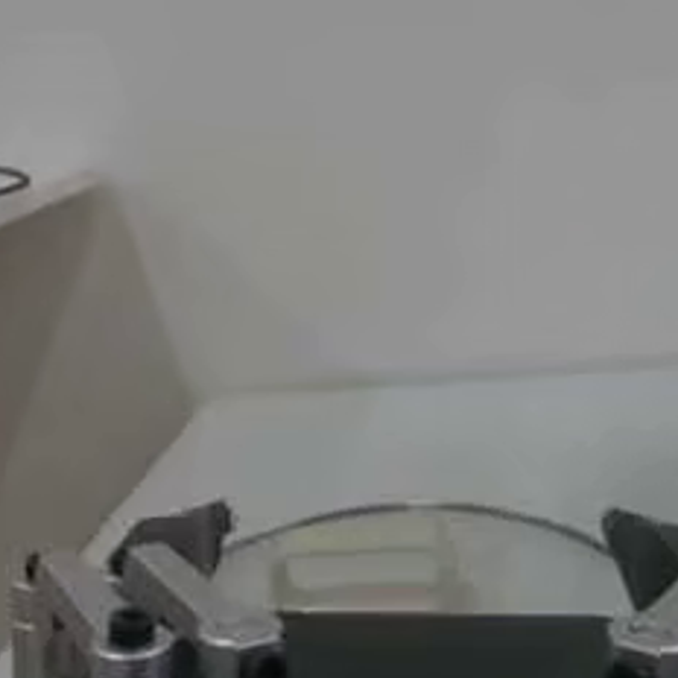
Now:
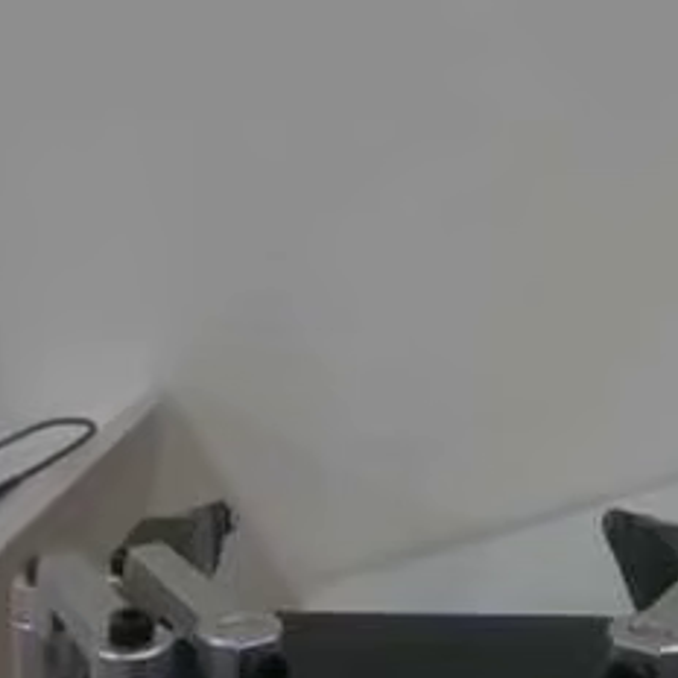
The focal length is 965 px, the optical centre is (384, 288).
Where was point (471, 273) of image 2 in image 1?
[423, 128]
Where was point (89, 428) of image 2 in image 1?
[22, 180]
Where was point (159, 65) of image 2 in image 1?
out of view
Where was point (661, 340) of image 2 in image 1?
[584, 234]
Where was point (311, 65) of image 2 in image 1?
out of view
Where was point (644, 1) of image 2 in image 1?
out of view
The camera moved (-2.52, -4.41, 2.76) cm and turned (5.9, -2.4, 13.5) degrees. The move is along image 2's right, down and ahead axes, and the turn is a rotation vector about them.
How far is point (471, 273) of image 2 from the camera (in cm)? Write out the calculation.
Same point in image 1: (423, 128)
Lens distortion: small
Without the rotation = (423, 128) rotated by (-5.9, 2.4, -13.5) degrees = (436, 218)
Disparity in y = 218 − 273 = -55 px
Pixels from centre = 218 − 288 = -70 px
Depth = (focal length × move down − pixels from centre × move ahead) ÷ disparity = (965 × (-4.41) − (-70) × 2.76) ÷ (-55) = (-4255.65 − (-193.2)) ÷ (-55) = -4062.45 ÷ (-55) = 73.9 cm
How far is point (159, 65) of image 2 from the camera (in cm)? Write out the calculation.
Same point in image 1: out of view, so can't triangulate
Depth by eye ≈ 76.1 cm
